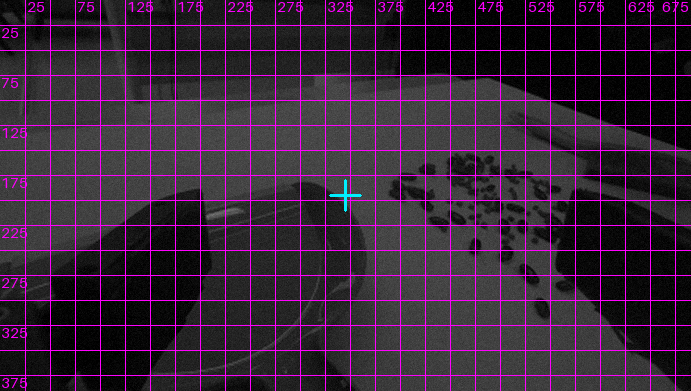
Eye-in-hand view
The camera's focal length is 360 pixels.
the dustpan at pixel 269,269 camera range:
8 inches
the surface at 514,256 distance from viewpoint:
10 inches
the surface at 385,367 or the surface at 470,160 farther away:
the surface at 470,160
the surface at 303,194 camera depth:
11 inches
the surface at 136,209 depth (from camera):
10 inches
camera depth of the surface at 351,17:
66 inches
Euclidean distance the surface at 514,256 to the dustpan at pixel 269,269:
7 inches
